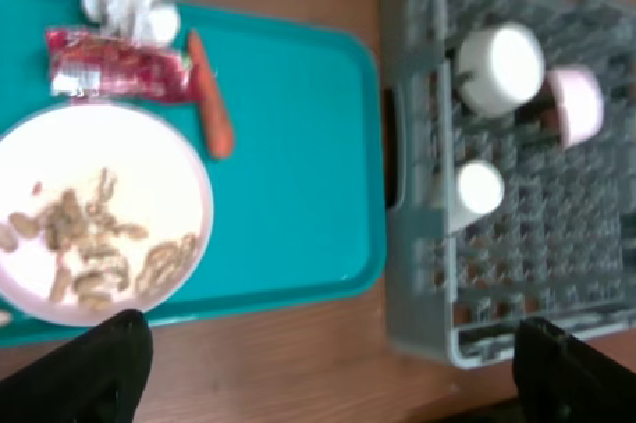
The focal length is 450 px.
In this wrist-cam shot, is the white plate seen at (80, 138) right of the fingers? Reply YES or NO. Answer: NO
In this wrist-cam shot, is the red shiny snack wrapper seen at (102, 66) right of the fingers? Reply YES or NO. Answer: NO
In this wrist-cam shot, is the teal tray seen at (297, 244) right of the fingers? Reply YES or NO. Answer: NO
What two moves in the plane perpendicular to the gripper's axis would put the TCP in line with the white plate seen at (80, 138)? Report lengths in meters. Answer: 0.220 left, 0.071 down
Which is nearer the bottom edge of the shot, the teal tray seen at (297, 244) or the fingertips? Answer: the fingertips
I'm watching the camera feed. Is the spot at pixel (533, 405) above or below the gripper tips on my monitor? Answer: below
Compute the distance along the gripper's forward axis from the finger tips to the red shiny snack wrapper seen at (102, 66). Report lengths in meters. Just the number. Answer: 0.322
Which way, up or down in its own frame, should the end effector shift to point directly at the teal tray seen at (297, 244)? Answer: down
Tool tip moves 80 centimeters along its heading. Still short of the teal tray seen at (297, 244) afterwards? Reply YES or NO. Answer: NO
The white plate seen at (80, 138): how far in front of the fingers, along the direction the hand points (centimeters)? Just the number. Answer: 28.9
